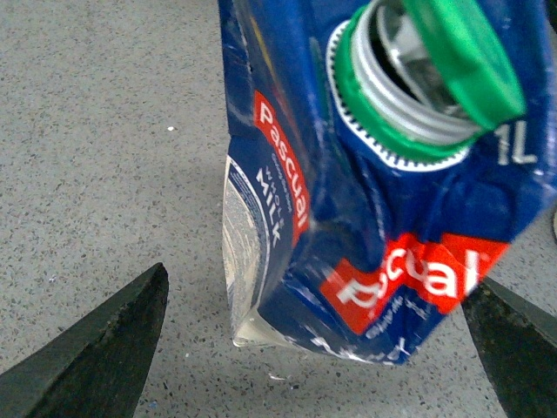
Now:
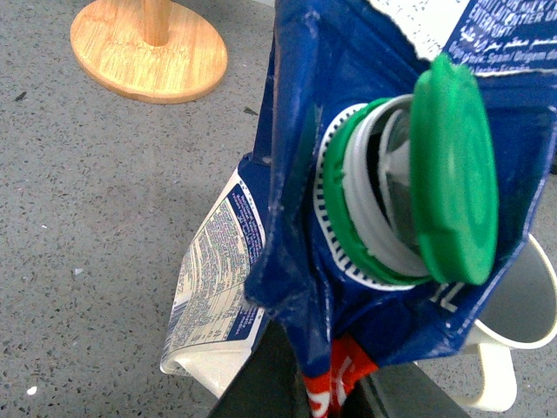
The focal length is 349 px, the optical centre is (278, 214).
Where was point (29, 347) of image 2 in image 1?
hidden
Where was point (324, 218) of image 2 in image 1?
moved
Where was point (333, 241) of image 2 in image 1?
moved
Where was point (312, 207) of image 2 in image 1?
moved
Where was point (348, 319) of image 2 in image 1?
on the gripper
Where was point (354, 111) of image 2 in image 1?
moved
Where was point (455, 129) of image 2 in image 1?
out of view
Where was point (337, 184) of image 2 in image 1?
moved
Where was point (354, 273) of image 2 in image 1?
moved
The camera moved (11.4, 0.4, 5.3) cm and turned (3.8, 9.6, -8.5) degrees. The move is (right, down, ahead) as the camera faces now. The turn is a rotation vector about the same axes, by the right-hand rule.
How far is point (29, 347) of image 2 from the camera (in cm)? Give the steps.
Match in image 1: hidden, so can't triangulate
Depth by eye ≈ 17.6 cm
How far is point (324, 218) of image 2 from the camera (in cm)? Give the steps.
Match in image 1: it moved, so can't triangulate
Depth by eye ≈ 6.5 cm
